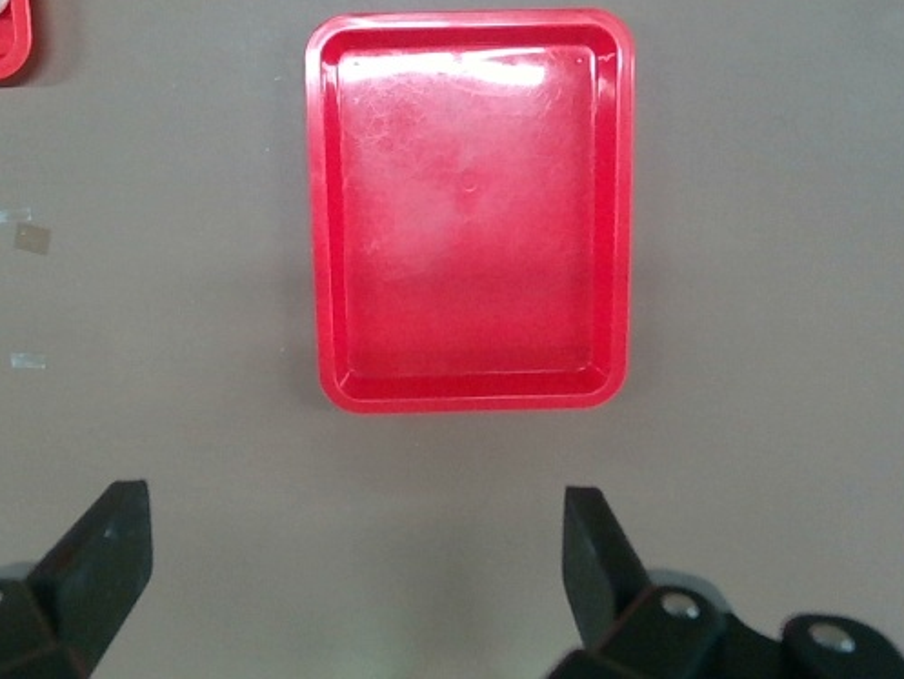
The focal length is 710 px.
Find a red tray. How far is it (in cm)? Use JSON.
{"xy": [472, 131], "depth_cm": 59.7}
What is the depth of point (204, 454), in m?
0.65
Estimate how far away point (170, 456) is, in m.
0.65
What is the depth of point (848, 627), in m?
0.10
